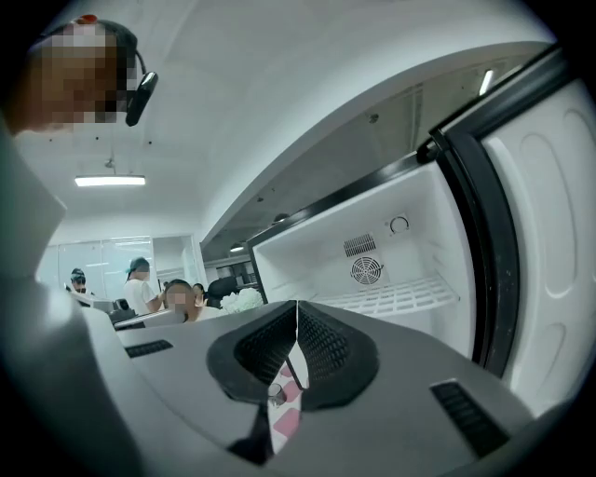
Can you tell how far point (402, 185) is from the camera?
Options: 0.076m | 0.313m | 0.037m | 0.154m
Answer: 0.154m
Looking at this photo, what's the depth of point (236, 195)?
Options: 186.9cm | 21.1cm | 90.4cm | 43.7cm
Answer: 186.9cm
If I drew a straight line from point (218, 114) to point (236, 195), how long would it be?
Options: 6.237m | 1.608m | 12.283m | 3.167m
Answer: 1.608m
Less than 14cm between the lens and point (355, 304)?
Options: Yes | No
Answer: No
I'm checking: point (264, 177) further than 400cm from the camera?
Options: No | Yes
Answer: No
